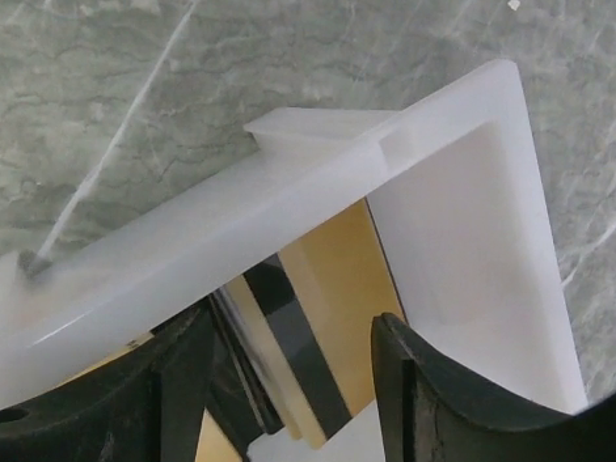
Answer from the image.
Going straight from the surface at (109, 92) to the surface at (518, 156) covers 113mm.
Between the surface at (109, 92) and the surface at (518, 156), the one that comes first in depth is the surface at (518, 156).
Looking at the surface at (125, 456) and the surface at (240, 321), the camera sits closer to the surface at (125, 456).
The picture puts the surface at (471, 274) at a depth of 145mm.
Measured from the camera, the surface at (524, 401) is 79mm away.
